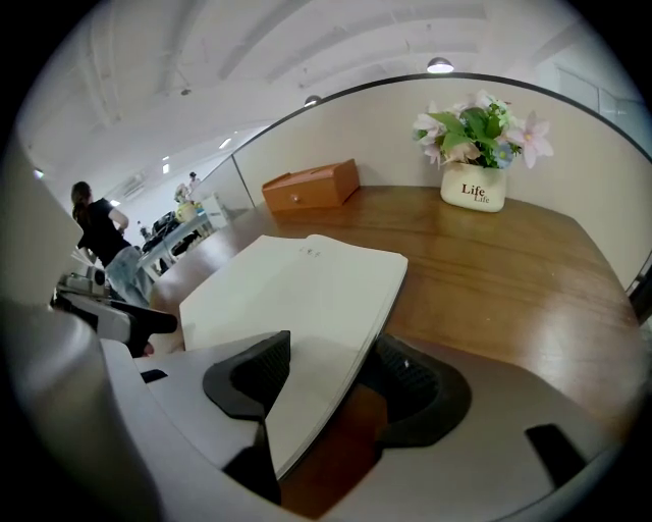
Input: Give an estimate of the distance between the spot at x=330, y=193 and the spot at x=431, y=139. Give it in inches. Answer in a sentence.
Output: A straight line from the spot at x=330, y=193 to the spot at x=431, y=139 would be 8.6 in long.
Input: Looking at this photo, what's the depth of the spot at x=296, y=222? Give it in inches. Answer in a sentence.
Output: Along the camera's viewing axis, the spot at x=296, y=222 is 12.4 in out.
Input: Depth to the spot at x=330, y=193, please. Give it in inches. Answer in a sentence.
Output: The range from the camera to the spot at x=330, y=193 is 12.6 in.
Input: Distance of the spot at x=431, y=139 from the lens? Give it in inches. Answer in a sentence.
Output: In camera coordinates, the spot at x=431, y=139 has a depth of 7.1 in.
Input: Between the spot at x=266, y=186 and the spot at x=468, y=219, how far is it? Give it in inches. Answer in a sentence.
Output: The direct distance between the spot at x=468, y=219 and the spot at x=266, y=186 works out to 19.1 in.
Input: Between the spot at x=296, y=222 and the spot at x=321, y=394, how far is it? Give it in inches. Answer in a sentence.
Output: distance from the spot at x=321, y=394 to the spot at x=296, y=222 is roughly 11.6 in
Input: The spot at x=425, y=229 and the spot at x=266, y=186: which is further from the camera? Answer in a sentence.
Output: Of the spot at x=425, y=229 and the spot at x=266, y=186, the more distant from the viewpoint is the spot at x=266, y=186.
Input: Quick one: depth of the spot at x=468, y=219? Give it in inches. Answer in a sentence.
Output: Looking through the camera, the spot at x=468, y=219 is about 7.5 in away.
